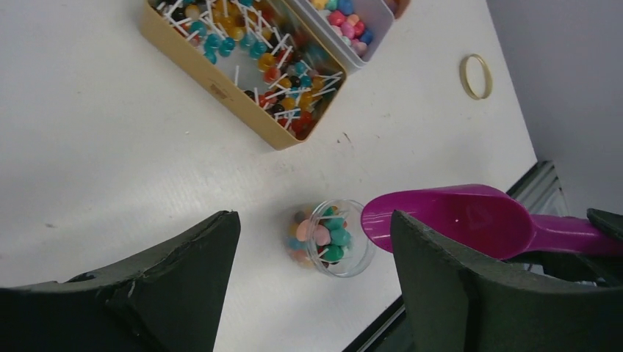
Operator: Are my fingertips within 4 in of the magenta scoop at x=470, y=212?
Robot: No.
